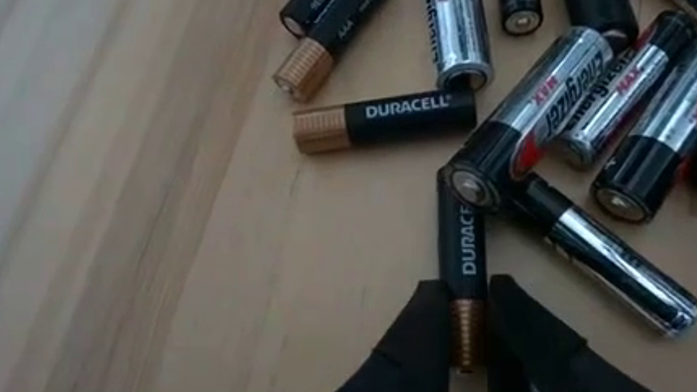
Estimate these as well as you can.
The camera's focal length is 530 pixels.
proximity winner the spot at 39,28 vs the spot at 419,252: The spot at 419,252
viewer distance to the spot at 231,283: 123 millimetres
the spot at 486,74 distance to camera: 119 millimetres
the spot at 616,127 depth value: 109 millimetres
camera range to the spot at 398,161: 125 millimetres
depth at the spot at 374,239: 119 millimetres
